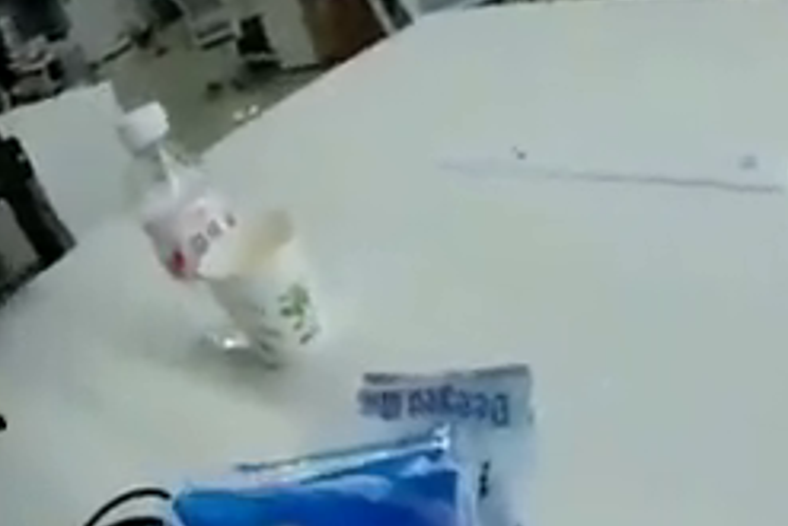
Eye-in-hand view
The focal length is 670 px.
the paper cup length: 87 millimeters
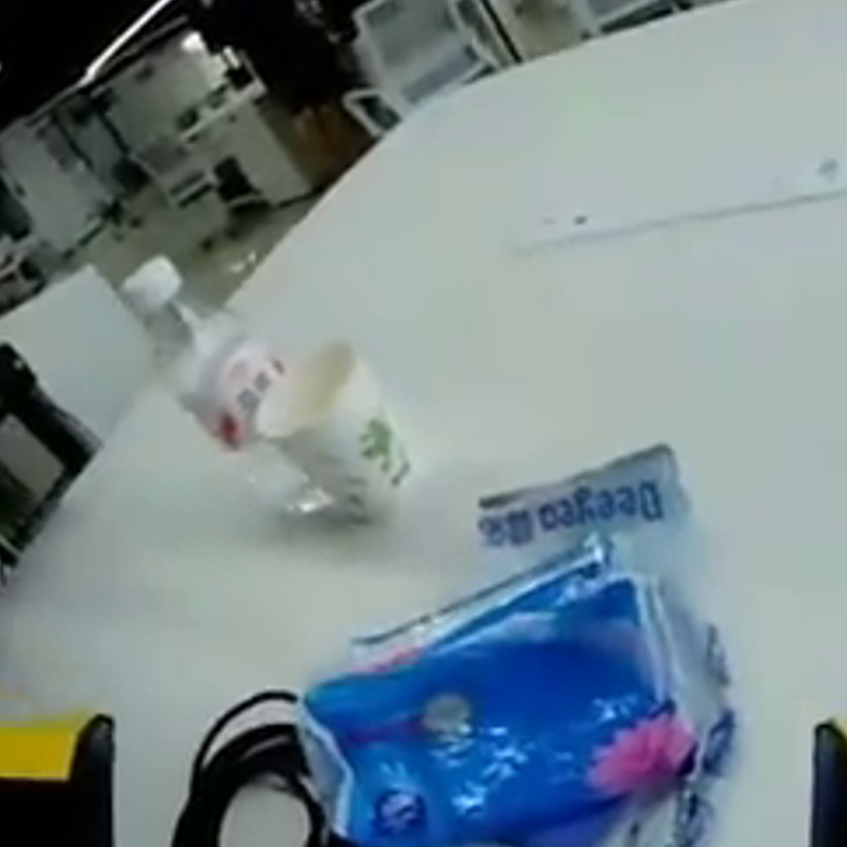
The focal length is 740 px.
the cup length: 93 millimeters
